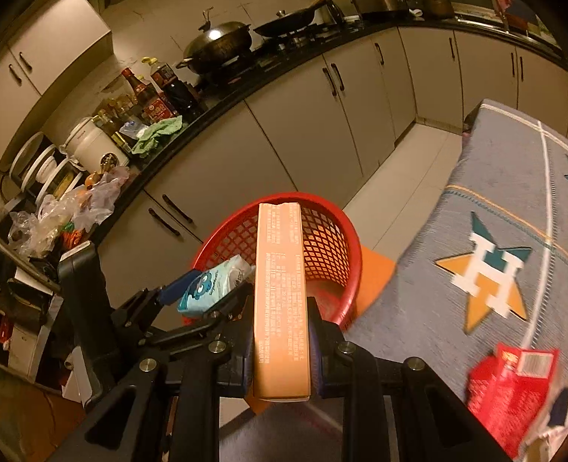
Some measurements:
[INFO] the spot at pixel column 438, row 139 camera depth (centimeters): 115
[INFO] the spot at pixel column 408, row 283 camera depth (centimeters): 16
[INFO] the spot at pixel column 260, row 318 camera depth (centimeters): 9
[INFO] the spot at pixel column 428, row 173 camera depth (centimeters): 106
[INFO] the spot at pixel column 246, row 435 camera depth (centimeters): 13
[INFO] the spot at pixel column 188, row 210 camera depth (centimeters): 64
